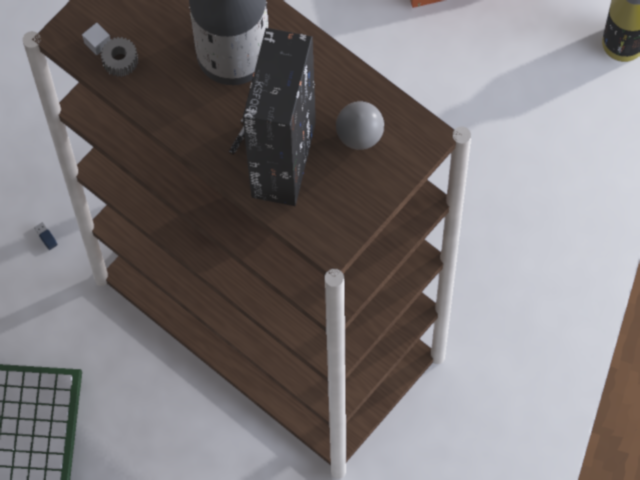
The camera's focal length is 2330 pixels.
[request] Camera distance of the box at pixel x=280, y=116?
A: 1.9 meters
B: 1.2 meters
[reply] A
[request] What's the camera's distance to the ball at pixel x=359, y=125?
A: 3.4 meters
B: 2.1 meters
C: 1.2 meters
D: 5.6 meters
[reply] B
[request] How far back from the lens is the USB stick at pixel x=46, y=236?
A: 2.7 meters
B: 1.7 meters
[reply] A
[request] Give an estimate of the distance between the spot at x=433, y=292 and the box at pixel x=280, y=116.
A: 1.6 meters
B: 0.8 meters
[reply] B
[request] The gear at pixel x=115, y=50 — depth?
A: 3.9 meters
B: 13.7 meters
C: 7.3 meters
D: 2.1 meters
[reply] D
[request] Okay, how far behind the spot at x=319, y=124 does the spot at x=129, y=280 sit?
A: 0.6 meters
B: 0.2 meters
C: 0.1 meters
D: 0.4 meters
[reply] A
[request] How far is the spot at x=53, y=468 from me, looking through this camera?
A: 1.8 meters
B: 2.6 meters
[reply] B
